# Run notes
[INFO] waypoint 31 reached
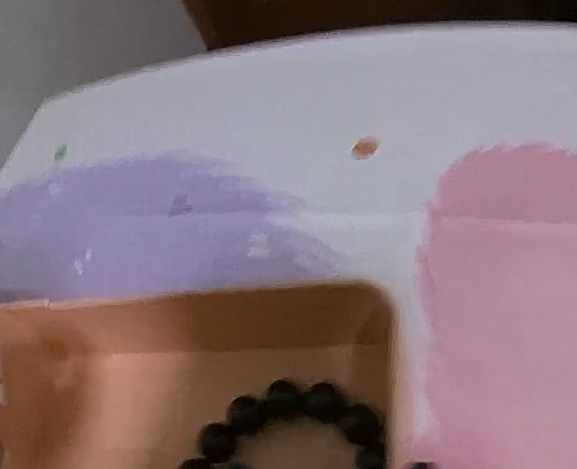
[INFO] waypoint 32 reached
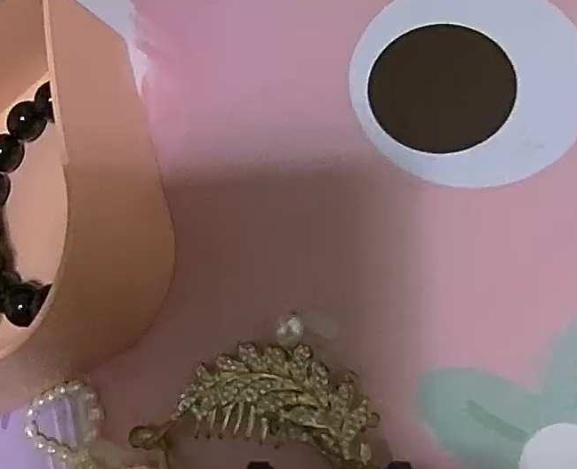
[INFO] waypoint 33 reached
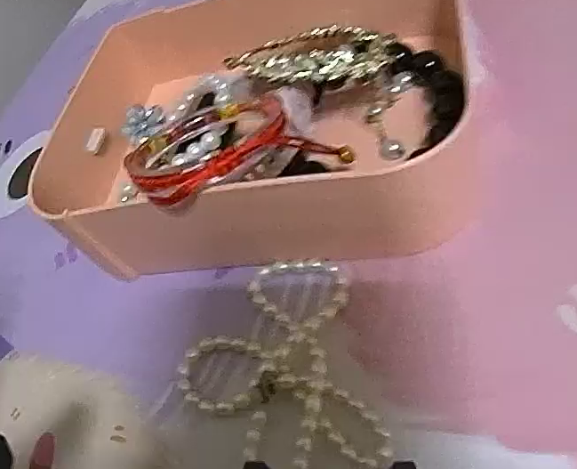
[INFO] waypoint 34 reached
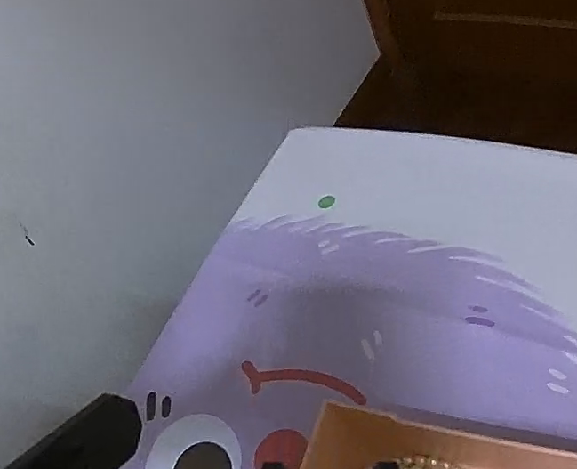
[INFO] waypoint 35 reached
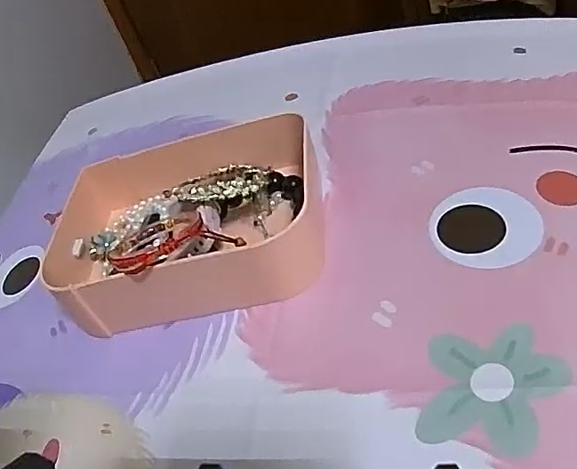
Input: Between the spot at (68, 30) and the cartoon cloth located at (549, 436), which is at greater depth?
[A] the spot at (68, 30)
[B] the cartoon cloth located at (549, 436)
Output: A
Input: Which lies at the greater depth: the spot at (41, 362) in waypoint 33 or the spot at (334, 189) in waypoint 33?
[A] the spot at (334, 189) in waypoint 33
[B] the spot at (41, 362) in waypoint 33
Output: B
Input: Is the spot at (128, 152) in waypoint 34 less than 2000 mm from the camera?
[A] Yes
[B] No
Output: A
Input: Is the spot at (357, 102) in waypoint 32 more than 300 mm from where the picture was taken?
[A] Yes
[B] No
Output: B
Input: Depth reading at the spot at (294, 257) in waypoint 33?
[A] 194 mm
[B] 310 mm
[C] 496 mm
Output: A
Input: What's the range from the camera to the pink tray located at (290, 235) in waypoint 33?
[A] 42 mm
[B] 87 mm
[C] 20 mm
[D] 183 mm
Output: D
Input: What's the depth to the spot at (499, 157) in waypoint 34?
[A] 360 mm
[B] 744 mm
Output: A
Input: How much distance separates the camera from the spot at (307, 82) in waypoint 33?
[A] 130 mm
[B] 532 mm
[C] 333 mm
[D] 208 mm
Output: D
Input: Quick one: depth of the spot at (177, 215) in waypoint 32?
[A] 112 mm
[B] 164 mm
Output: B
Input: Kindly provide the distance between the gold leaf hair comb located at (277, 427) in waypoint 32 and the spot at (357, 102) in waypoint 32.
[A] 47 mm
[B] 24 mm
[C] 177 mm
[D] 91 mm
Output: D
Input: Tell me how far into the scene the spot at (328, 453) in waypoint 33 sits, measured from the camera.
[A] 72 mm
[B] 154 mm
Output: B
